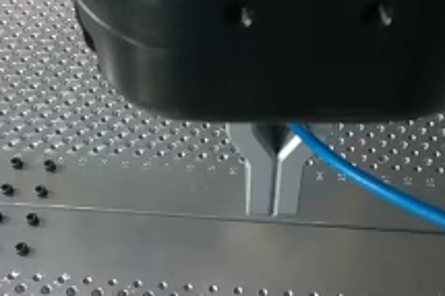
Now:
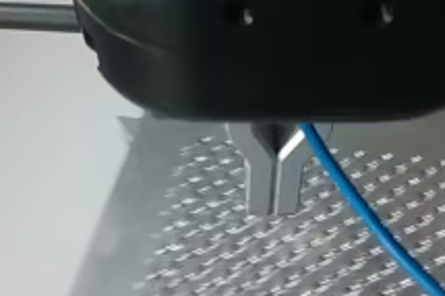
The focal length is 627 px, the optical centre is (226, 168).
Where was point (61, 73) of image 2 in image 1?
out of view
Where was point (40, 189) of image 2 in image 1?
out of view
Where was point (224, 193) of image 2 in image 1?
out of view
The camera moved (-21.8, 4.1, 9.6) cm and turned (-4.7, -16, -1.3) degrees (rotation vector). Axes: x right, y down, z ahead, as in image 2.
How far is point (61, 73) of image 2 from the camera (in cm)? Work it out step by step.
In image 1: out of view, so can't triangulate
Estimated depth ≈ 157.3 cm
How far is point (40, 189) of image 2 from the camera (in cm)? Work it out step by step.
In image 1: out of view, so can't triangulate
Estimated depth ≈ 135.2 cm
